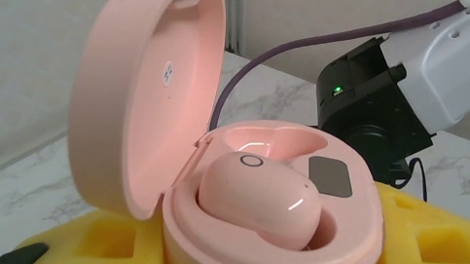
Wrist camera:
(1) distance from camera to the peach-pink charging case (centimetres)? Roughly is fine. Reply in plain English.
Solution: In this image, the depth of the peach-pink charging case is roughly 7 centimetres.
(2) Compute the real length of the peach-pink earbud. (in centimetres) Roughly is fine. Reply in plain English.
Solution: The longest measurement of the peach-pink earbud is around 2 centimetres.
